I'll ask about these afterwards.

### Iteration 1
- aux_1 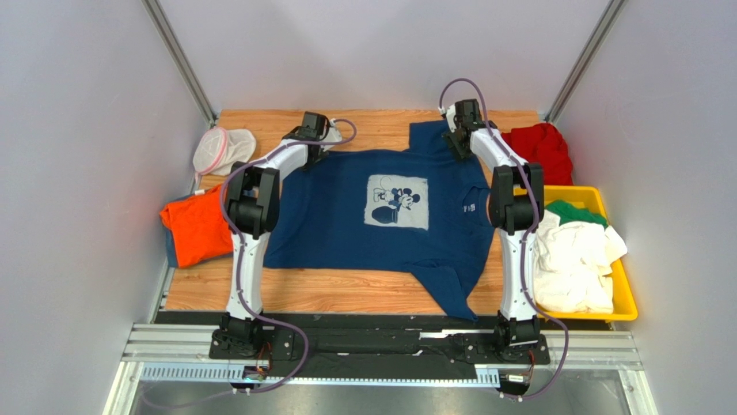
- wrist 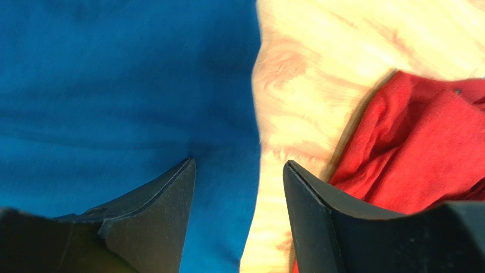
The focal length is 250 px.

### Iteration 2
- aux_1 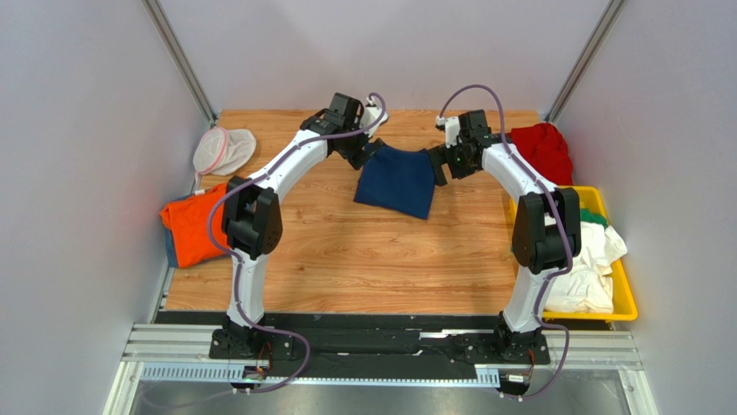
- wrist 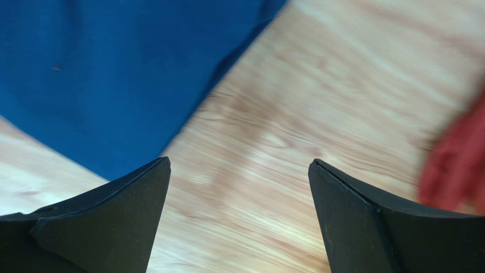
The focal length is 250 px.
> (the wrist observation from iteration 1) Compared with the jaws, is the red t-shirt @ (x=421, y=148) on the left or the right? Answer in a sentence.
Measured against the claw, the red t-shirt @ (x=421, y=148) lies right.
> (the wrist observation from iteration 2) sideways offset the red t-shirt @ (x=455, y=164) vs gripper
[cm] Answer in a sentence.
The off-center distance of the red t-shirt @ (x=455, y=164) from the gripper centerline is 20.5 cm to the right.
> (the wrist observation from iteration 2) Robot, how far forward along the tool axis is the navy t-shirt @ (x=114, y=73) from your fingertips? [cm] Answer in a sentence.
Ignoring sideways offset, the navy t-shirt @ (x=114, y=73) is ahead of the fingertips along the approach axis by 9.4 cm.
